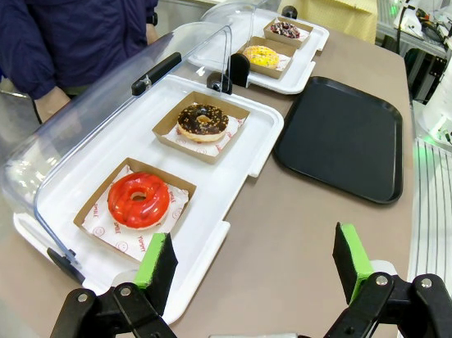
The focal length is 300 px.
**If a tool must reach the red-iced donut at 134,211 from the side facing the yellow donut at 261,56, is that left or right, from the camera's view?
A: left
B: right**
B

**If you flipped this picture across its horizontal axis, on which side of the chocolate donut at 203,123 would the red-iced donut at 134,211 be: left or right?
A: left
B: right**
A

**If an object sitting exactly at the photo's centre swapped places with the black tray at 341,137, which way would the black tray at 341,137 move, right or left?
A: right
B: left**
B

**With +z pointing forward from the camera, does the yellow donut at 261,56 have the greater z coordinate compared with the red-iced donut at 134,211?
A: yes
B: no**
A

